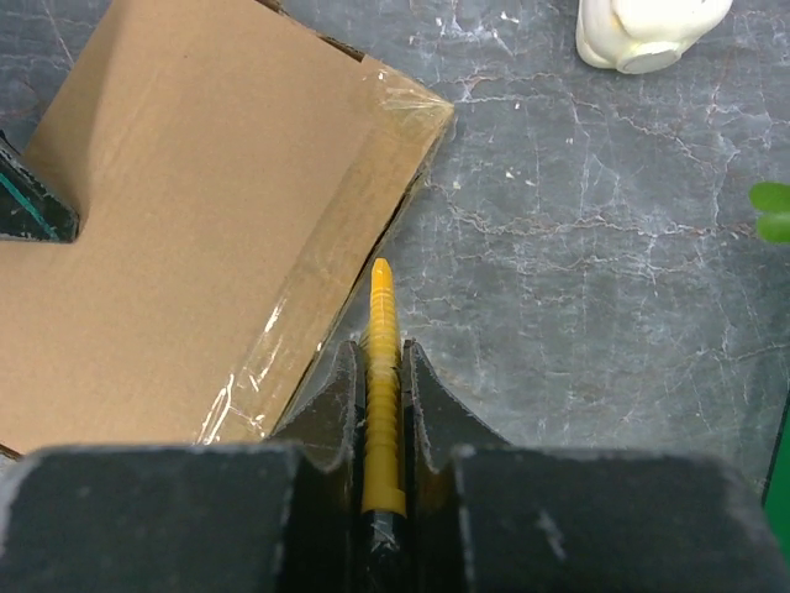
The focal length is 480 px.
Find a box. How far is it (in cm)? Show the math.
Location: (237, 155)
Edges: (26, 156), (326, 332)
Size in pixels = √((326 - 26)² + (332 - 156)²) = 348 px
Real size ≈ 13.2 cm
Distance from the camera = focal length × real size / size in pixels = 480 × 13.2 / 348 = 18.2 cm
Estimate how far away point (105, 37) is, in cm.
18.1
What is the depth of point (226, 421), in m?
0.194
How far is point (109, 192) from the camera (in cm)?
18.2
